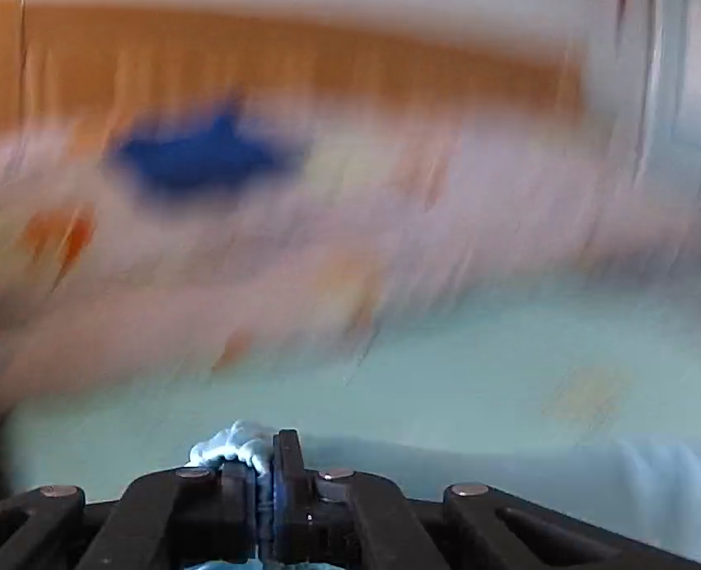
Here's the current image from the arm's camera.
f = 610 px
(1) Would you say the spot at pixel (488, 536) is behind the spot at pixel (524, 205), depth-wise, from the camera's view?
Solution: No
(2) Say the depth of the spot at pixel (571, 179).
Solution: 121.2 cm.
(3) Give me the range from the camera to the spot at pixel (411, 536).
Solution: 7.8 cm.
(4) How far off is the spot at pixel (126, 44) from whoever took this picture?
Solution: 107.4 cm, roughly.
(5) does the camera sit more than 200 cm from the spot at pixel (350, 130)
Solution: No
(6) Give the depth of the spot at pixel (372, 83) relative to the camera.
Solution: It's roughly 142.1 cm from the lens.
